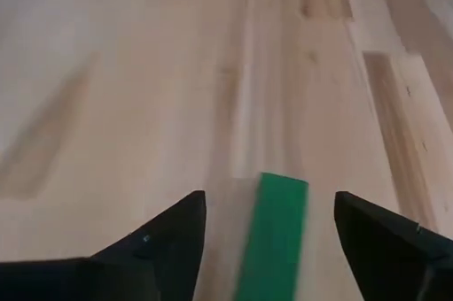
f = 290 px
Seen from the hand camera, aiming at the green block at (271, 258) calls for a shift down.
